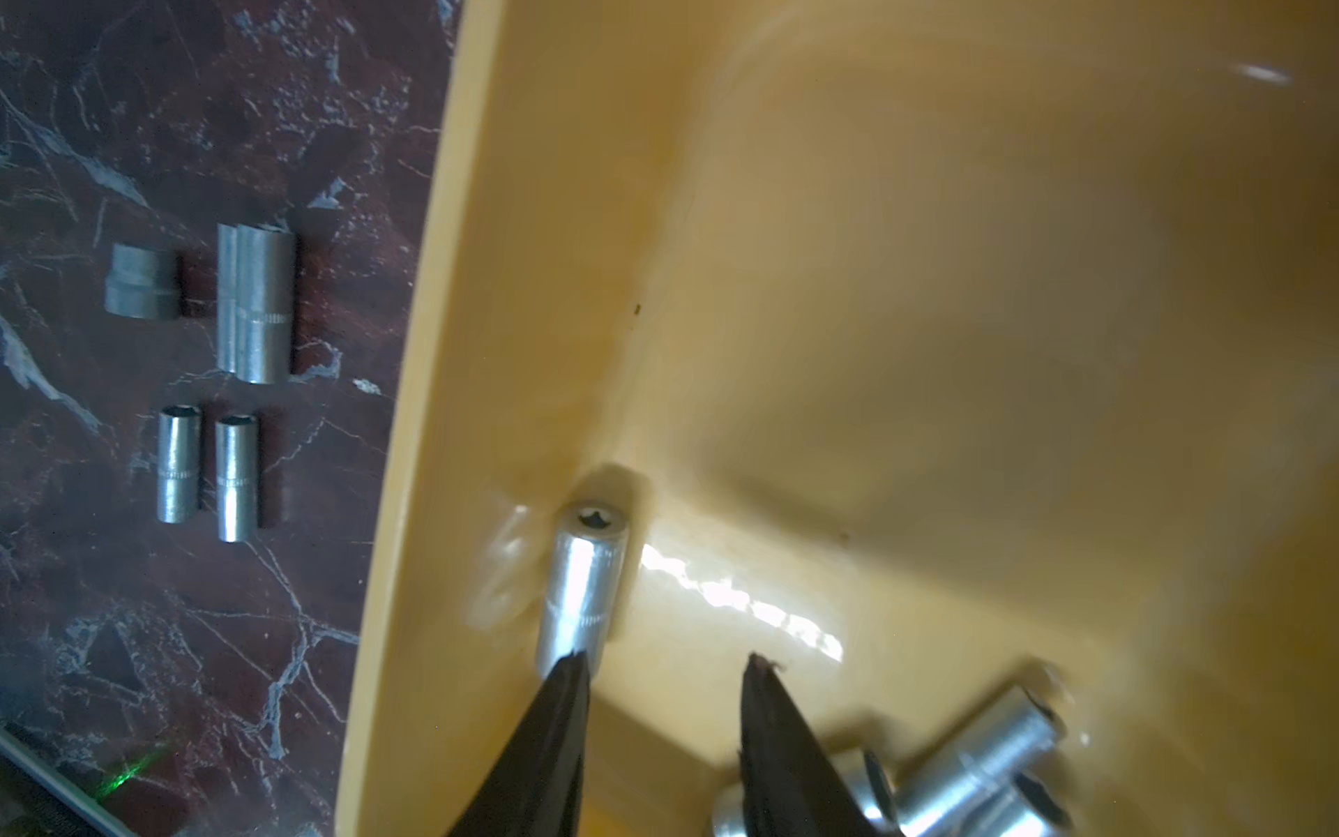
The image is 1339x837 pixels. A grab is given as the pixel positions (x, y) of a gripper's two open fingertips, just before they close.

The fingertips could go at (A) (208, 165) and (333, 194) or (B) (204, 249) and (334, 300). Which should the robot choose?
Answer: B

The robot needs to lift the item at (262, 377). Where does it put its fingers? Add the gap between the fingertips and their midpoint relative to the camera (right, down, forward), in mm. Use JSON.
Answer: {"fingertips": [[199, 214], [330, 416]], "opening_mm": 81, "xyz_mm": [-137, -32, 163]}

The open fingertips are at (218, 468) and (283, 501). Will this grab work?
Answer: Yes

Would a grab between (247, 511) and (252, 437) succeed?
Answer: No

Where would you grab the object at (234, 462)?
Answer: [[215, 440], [285, 475]]

